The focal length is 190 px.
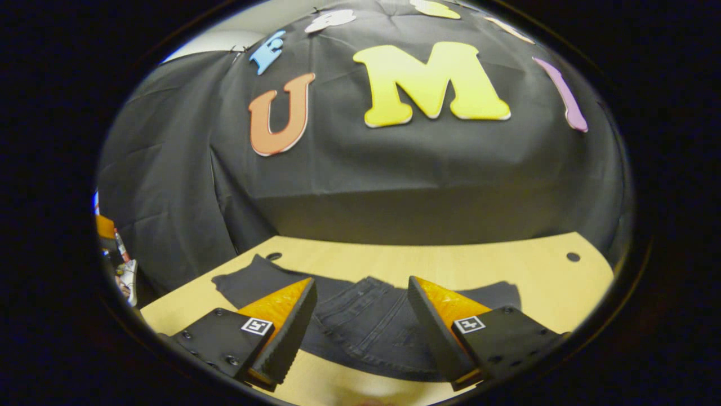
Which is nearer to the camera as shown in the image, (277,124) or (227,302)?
(227,302)

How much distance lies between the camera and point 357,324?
0.721ft

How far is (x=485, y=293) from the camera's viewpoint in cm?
23.6

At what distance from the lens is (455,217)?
1.345ft

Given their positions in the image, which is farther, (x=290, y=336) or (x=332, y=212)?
(x=332, y=212)

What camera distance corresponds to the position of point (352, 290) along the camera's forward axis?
0.309 m

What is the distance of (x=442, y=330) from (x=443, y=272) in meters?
0.328

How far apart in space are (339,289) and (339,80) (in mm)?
616

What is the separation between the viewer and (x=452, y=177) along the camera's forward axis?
0.376 metres

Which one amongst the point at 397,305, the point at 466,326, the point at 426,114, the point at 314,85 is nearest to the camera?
the point at 466,326

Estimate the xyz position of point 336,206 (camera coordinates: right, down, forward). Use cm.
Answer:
(-6.8, -0.4, 49.3)

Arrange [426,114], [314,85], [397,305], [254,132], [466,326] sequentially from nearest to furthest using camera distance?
[466,326]
[397,305]
[426,114]
[314,85]
[254,132]

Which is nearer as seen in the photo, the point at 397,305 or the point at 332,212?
the point at 397,305

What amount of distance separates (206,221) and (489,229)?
1.058 metres

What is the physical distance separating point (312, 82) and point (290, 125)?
0.189 meters

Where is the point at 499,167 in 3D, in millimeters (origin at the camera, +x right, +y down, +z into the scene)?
(330, -107, 332)

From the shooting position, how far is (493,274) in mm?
290

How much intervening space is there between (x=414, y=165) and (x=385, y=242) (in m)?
0.253

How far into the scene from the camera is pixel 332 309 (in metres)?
0.254

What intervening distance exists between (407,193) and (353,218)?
0.172 meters

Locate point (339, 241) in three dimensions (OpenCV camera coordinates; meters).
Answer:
(-0.067, 0.120, 0.558)

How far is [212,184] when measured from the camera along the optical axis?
2.086ft

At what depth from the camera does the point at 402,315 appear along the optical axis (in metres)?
0.228
